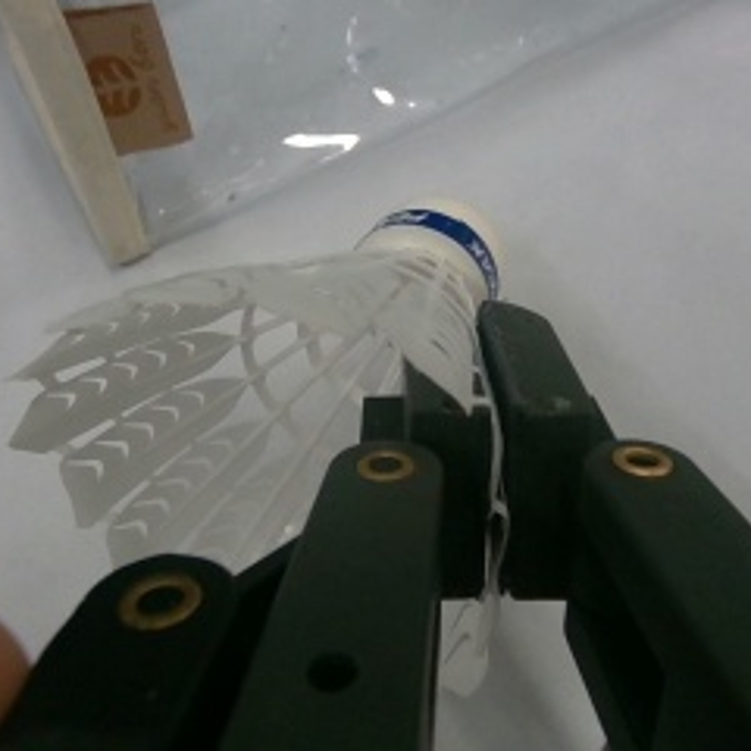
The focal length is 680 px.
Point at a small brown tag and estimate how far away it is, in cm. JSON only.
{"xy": [117, 32], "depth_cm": 13.6}
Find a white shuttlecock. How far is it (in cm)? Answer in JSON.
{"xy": [208, 377], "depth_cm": 13.7}
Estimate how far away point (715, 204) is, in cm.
16.0
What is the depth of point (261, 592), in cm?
6.7
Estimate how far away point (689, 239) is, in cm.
15.6
